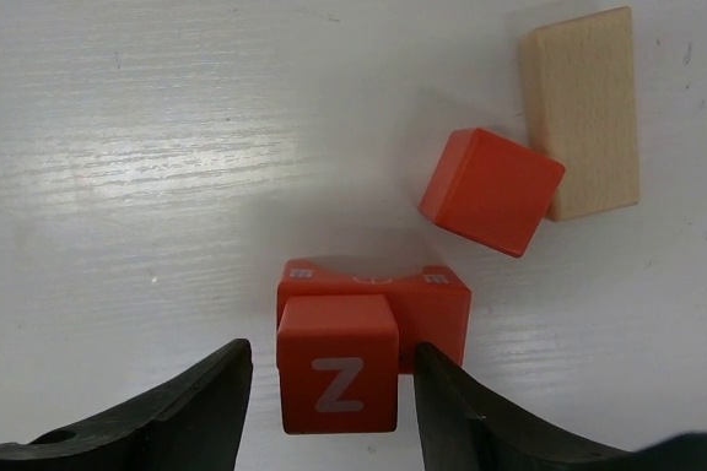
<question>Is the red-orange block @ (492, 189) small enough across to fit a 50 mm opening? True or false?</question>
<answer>true</answer>
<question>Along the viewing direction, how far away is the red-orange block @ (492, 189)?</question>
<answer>138 mm</answer>
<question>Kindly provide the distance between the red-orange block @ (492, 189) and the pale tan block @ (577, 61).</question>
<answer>47 mm</answer>
